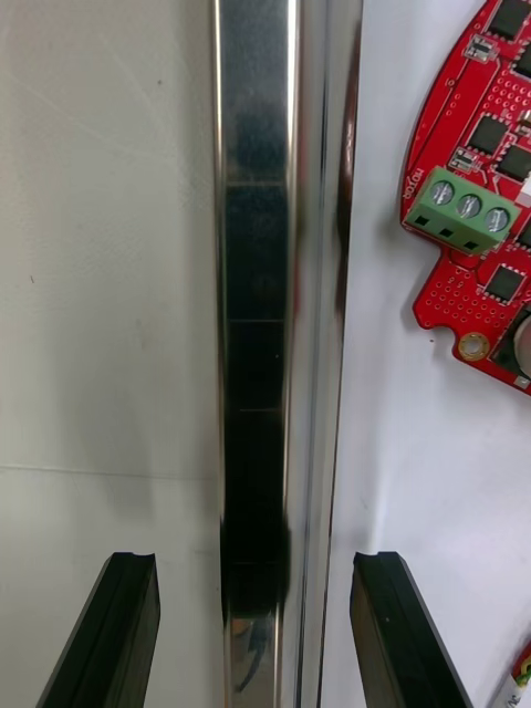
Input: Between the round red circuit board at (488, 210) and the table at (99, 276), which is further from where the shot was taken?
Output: That would be the table.
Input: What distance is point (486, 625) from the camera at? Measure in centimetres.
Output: I'd say 11.7 cm.
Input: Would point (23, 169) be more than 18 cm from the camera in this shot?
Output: No.
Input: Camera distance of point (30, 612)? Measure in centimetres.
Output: 12.7 cm or so.
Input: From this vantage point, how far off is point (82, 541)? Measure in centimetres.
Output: That's 11.9 cm.
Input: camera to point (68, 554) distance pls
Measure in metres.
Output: Roughly 0.120 m.
